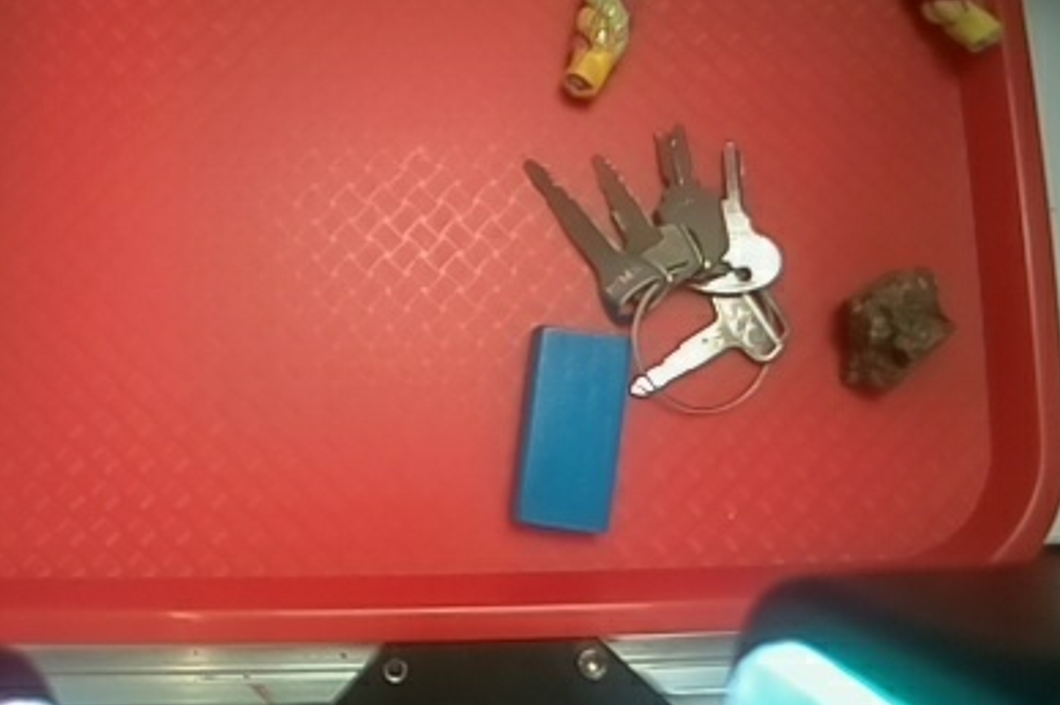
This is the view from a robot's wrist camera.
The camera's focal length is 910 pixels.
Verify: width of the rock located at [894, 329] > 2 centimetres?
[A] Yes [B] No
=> A
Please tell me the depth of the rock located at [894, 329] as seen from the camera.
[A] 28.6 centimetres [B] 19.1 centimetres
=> A
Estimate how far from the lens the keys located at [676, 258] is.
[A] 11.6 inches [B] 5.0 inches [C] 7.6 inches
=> A
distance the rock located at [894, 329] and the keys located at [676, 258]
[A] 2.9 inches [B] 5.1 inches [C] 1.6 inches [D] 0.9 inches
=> A
